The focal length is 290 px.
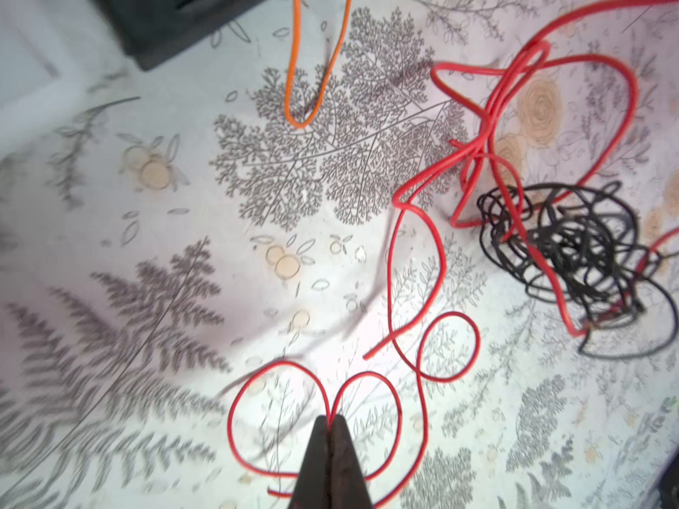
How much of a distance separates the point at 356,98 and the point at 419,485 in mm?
206

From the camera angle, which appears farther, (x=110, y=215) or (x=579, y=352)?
(x=579, y=352)

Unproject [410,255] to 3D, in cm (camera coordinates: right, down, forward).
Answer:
(3.8, 0.1, 15.3)

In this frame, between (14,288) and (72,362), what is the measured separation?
30 millimetres

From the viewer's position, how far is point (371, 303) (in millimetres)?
146

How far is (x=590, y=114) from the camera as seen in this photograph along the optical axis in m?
0.20

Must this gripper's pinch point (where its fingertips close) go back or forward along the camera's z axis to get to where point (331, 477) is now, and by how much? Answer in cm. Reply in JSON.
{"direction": "back", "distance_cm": 2.6}

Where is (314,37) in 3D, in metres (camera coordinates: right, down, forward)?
(-0.011, -0.086, 0.125)

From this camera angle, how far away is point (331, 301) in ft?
0.45

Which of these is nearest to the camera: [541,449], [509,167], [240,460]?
[240,460]

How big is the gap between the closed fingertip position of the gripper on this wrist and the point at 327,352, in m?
0.05

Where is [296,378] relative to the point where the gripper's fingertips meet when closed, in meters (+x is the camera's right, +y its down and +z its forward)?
(-0.017, 0.001, 0.042)

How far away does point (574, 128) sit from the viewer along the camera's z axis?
196 millimetres

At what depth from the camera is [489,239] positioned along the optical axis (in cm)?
17.4

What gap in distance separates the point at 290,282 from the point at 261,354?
3.3 cm

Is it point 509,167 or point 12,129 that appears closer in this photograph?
point 12,129

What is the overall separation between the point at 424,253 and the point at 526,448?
0.17 metres

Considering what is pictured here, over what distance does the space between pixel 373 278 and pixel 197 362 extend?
88 mm

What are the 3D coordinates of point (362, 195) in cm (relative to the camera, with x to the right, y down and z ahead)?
(1.1, -2.6, 13.9)

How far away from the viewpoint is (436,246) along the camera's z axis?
15.9 cm

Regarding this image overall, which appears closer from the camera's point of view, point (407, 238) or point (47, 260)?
point (47, 260)

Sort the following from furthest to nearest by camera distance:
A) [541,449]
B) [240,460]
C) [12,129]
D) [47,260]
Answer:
[541,449] → [240,460] → [47,260] → [12,129]

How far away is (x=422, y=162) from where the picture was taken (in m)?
0.15

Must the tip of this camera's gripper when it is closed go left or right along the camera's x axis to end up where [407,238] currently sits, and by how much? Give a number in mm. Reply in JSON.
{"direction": "right", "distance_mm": 39}

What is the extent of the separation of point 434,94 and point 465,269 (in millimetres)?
91

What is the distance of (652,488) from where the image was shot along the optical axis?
29.2cm

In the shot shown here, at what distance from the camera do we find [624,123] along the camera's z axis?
8.44 inches
